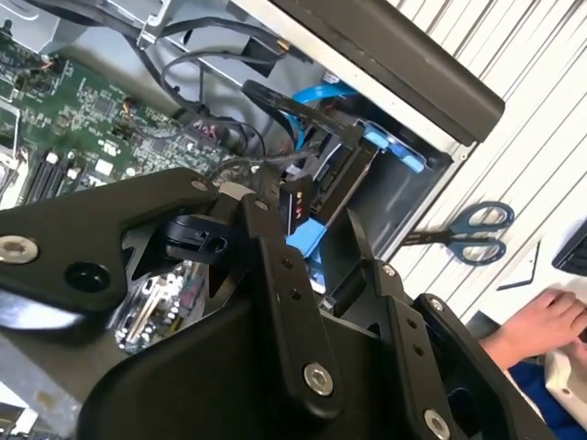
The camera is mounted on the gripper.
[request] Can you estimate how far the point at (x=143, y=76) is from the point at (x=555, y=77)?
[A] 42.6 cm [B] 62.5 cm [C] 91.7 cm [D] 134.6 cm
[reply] A
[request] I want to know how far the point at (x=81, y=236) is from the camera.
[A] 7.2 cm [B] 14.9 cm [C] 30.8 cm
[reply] A
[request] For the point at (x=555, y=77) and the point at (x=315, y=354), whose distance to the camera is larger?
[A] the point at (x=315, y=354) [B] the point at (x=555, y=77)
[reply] B
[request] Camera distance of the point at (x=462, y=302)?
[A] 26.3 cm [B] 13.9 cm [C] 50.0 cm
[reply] C
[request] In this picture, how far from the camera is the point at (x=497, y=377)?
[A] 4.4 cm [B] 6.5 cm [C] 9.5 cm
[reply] C
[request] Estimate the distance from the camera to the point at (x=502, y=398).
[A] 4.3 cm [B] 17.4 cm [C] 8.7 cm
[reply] C
